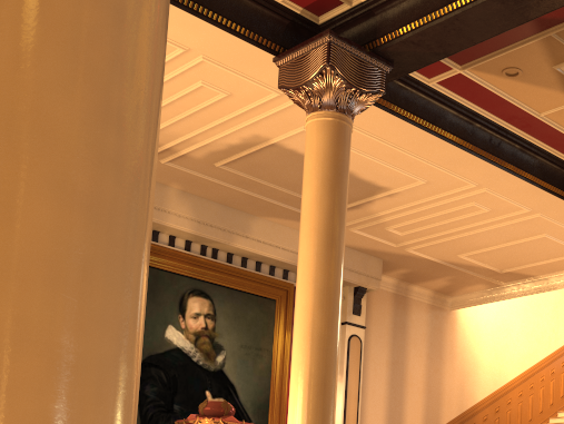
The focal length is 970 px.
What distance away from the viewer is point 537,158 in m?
9.99

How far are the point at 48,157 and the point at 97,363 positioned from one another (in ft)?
1.04

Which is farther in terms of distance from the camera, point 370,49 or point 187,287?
point 187,287

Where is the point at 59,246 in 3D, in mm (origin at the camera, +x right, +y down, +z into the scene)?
(-332, 58, 1563)

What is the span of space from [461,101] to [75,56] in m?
7.74

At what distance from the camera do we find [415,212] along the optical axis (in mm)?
12197

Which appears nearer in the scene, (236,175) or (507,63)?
(507,63)

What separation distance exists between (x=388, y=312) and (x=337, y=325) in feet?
25.6

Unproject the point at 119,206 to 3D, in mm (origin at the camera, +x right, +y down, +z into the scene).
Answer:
(-255, -2, 1644)

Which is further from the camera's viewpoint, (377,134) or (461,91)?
(377,134)

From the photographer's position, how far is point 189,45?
902 centimetres

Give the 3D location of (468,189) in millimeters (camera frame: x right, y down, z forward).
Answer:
(2141, -284, 11439)

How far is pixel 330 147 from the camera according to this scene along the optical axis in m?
7.66

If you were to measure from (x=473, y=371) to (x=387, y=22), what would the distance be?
9366 mm

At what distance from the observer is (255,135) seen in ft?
34.8

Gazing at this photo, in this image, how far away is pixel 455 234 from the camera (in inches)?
509

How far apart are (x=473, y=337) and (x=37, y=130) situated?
1508 centimetres

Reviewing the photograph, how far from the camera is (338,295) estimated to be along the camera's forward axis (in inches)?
290

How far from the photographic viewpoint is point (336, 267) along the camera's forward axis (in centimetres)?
740

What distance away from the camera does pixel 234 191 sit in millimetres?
12188

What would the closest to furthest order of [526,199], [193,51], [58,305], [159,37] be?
[58,305] → [159,37] → [193,51] → [526,199]

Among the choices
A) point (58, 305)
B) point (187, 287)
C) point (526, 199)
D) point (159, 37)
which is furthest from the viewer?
point (187, 287)

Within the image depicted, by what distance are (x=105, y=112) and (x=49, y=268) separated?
0.89 feet
